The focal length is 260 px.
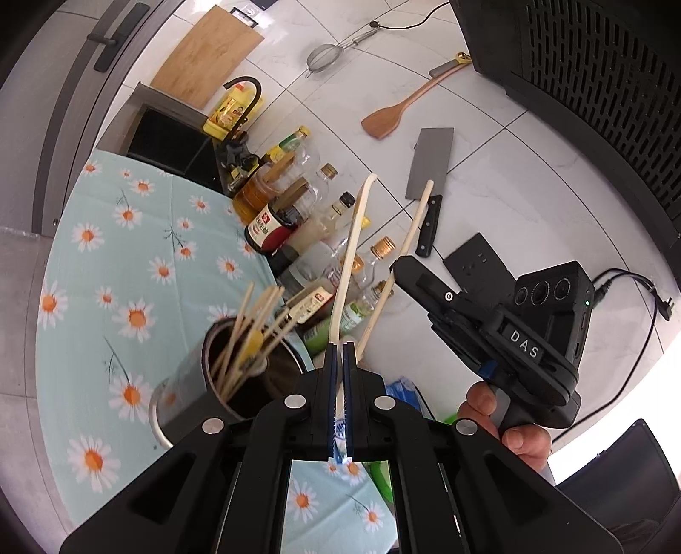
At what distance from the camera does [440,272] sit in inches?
18.22

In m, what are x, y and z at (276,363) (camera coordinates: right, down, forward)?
(-0.066, 0.078, 0.250)

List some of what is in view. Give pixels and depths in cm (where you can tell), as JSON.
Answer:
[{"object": "cleaver", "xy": [426, 171], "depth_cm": 48.6}, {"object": "daisy-print cloth", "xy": [128, 256], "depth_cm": 30.5}, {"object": "black utensil cup", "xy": [200, 409], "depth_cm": 15.9}, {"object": "cream plastic spoon", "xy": [351, 256]}]

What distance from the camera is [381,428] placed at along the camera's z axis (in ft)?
0.24

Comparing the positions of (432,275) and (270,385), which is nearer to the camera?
(432,275)

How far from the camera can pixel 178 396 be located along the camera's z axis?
0.18 metres

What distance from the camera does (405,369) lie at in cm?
47.3

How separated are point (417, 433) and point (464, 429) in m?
0.01

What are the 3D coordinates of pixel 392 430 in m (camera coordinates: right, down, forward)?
(0.015, 0.043, 0.069)

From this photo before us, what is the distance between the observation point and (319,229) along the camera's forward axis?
0.55 m

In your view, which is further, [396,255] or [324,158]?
[324,158]

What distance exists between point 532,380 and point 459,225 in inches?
15.20

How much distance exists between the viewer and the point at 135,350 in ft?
0.81

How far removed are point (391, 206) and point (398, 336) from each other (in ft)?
0.88

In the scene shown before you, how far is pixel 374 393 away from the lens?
0.09 meters

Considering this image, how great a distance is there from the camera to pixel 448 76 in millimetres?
480

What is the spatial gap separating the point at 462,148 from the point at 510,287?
0.30 meters

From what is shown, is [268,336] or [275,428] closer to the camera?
[275,428]
